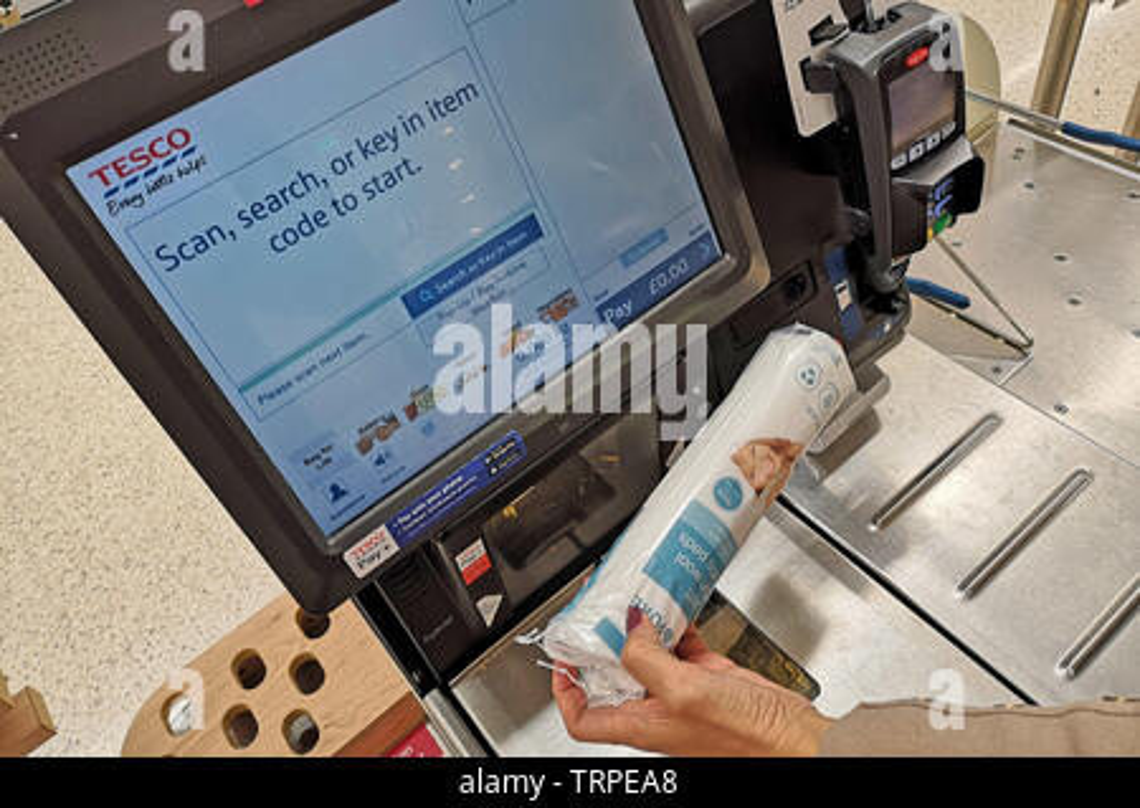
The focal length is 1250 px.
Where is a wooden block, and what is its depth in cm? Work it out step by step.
Position in the image: (282, 695)
Edges: (135, 718), (401, 675)
Span in the image = sqrt((401 - 135)^2 + (718 - 675)^2) = 269 px
True span ≈ 24.0 cm
Distance = focal length * true span / span in the image = 1250 * 24.0 / 269 = 111.5 cm
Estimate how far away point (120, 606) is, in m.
1.522
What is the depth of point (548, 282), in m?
0.781
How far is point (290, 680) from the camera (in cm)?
112.0
